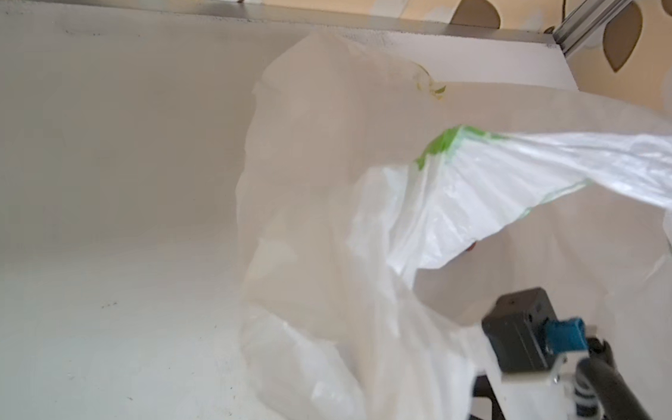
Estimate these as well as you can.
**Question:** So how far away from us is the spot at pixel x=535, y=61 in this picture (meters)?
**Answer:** Depth: 0.565 meters.

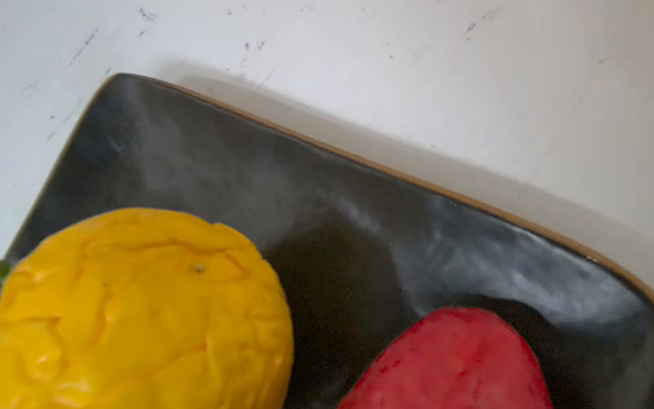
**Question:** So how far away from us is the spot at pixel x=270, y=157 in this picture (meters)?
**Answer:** Depth: 0.151 meters.

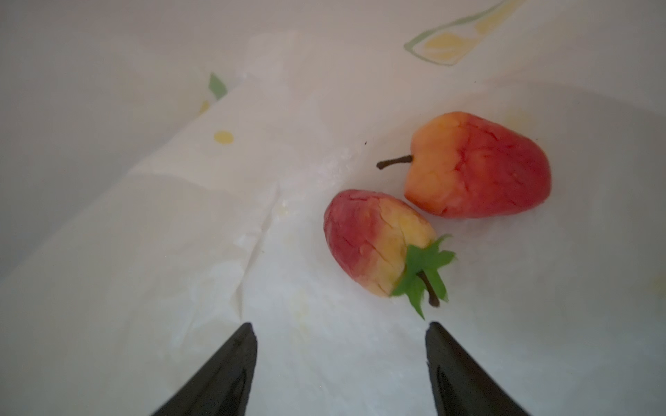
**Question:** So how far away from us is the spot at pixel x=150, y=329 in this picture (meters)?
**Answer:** Depth: 0.249 meters.

